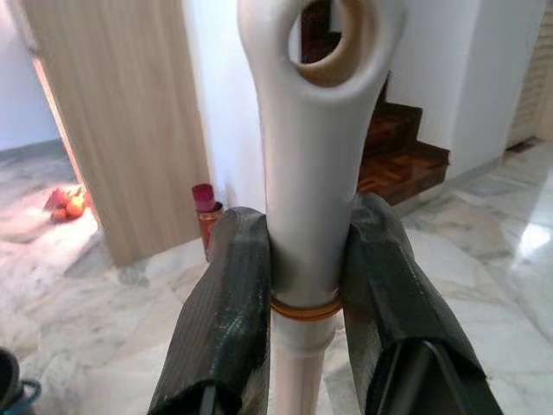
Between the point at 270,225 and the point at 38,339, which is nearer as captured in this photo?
the point at 270,225

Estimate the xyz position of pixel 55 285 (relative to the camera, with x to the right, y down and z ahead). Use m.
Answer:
(-0.822, 0.290, 1.277)

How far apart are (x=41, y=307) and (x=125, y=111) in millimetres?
716

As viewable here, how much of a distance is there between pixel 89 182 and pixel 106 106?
0.261 m

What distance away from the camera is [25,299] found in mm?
1222

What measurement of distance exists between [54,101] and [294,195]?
1235 millimetres

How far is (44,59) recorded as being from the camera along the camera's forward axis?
982 millimetres

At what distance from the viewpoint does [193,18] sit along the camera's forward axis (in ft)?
3.607

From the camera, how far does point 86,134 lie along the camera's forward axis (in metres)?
1.120

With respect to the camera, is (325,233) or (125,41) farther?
(125,41)

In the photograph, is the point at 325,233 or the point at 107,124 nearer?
the point at 325,233

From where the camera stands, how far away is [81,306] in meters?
1.175

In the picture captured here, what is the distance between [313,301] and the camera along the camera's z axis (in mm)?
88

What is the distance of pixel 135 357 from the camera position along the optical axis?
0.988m

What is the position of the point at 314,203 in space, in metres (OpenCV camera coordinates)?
(0.007, -0.001, 0.074)

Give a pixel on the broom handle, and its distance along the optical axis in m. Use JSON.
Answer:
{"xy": [306, 174], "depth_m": 0.072}

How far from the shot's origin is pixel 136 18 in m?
1.063

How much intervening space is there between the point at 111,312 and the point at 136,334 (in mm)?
147
